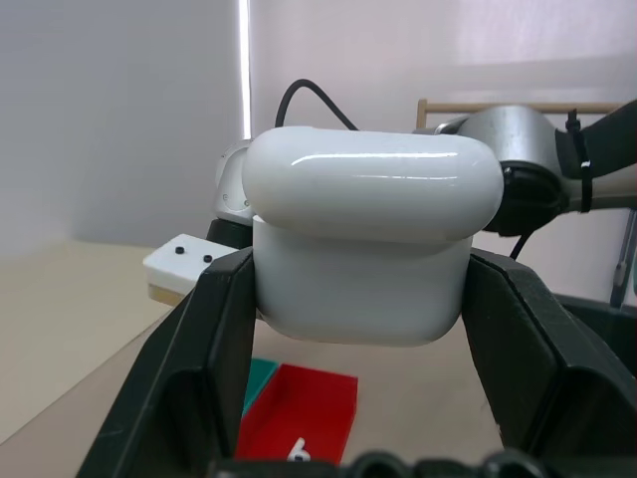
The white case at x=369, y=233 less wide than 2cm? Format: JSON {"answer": false}
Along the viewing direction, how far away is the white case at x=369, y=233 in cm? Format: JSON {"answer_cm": 7.9}
